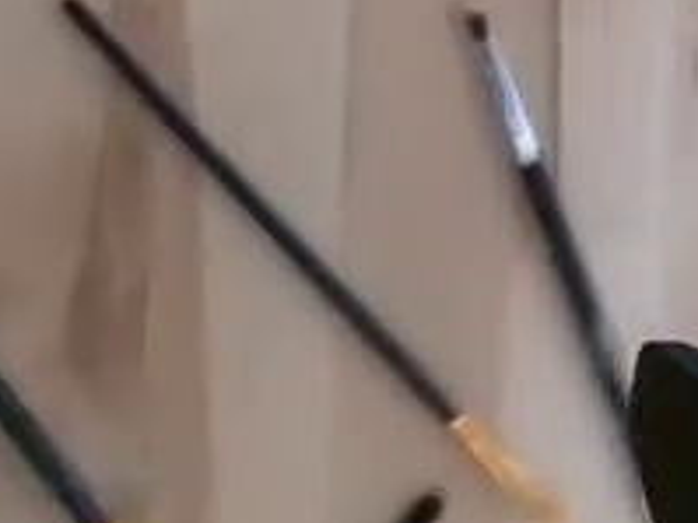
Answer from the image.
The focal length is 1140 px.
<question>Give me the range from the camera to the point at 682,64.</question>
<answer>Looks like 30.3 centimeters.</answer>
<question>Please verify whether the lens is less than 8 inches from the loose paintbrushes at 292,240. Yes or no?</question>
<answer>No.</answer>
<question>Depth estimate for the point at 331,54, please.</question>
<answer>Its depth is about 26.8 centimeters.</answer>
